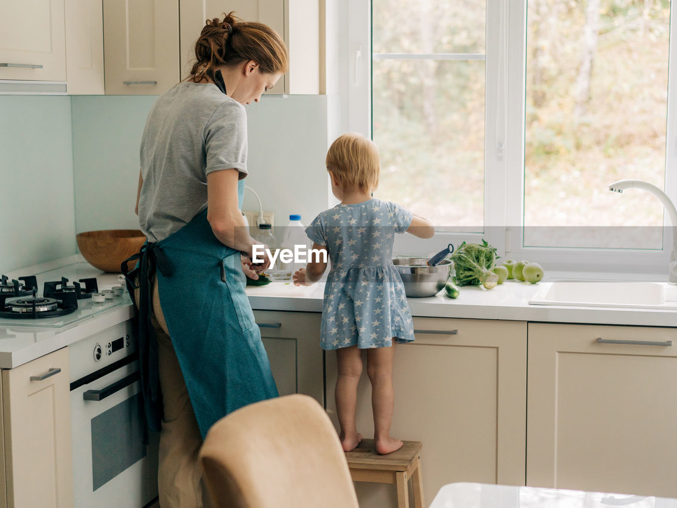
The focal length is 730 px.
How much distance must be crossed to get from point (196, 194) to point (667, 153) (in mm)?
1653

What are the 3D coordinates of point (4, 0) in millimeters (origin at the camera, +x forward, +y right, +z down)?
(1930, -872, -662)

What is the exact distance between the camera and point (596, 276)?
2539mm

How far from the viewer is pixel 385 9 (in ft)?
8.82

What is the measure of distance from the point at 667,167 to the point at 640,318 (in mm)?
783

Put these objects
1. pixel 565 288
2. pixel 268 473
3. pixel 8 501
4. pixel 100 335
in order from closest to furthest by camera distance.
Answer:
pixel 268 473, pixel 8 501, pixel 100 335, pixel 565 288

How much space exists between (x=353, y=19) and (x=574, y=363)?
1.46 m

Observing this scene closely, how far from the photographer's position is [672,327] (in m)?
1.99

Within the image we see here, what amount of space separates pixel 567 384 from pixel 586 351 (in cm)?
11

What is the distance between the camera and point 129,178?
9.04ft

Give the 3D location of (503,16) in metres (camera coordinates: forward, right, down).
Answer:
(2.59, 0.58, -0.84)

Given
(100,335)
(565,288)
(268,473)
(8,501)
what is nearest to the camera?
(268,473)

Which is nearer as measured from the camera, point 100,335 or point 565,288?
point 100,335

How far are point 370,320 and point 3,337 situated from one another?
3.04ft

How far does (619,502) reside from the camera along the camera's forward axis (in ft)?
3.36

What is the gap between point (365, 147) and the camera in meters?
2.01

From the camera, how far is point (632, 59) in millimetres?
2528

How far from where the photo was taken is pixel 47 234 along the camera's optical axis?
8.54 ft

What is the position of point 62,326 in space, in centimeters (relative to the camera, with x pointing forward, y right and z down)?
(177, -66, 17)

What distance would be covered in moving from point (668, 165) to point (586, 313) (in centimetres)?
82

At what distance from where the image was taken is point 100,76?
241 centimetres

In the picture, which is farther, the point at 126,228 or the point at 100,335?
the point at 126,228
